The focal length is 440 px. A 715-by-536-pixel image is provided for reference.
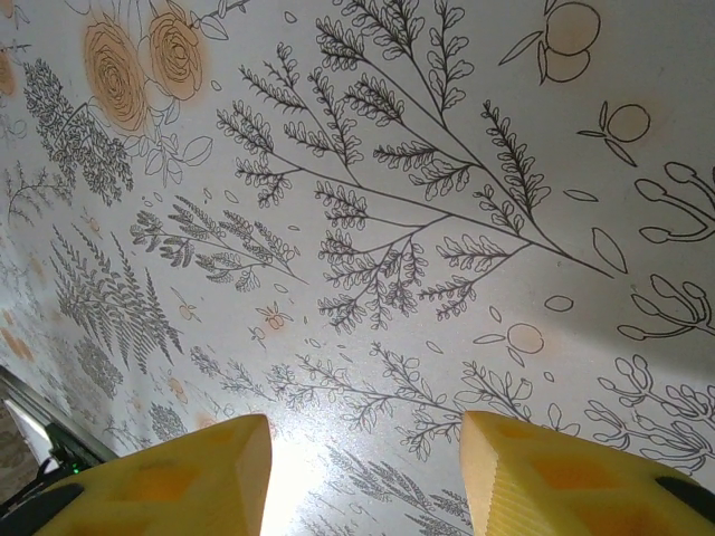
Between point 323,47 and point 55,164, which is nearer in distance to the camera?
point 323,47

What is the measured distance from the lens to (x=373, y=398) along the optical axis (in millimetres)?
155

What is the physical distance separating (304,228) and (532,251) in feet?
0.23

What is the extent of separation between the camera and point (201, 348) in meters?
0.21

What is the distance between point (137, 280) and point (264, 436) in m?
0.17

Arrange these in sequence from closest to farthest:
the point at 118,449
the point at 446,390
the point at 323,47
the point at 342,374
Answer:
the point at 323,47 < the point at 446,390 < the point at 342,374 < the point at 118,449

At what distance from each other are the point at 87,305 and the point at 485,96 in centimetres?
28.5

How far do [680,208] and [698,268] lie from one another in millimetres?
13

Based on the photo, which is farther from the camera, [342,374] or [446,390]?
[342,374]

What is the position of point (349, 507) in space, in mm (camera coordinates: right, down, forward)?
(-5, 108, 195)

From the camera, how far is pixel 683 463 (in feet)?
0.33

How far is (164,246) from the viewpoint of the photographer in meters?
0.20

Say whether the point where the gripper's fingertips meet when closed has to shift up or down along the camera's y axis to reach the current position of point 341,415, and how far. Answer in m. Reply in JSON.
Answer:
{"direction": "down", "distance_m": 0.022}

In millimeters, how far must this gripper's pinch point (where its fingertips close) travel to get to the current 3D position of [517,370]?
47

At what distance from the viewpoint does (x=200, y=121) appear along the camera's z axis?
0.483 ft

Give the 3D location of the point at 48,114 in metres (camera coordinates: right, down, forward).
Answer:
(-0.150, -0.074, 0.207)

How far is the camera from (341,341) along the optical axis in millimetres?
152

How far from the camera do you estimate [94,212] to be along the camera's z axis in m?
0.22

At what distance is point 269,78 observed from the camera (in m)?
0.12

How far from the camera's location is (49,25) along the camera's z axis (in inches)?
6.93

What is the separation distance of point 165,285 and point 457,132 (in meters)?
0.16

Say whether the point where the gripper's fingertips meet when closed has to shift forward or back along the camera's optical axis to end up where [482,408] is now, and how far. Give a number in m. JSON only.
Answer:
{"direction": "forward", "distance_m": 0.035}

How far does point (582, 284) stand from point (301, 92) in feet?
0.28

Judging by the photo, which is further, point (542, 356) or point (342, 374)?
point (342, 374)

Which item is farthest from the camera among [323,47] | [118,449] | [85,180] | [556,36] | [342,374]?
[118,449]

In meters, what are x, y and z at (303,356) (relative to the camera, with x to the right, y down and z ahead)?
(-0.022, 0.034, 0.168)

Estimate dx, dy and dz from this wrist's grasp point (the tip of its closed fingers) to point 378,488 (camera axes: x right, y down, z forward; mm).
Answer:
(6, 54, 82)
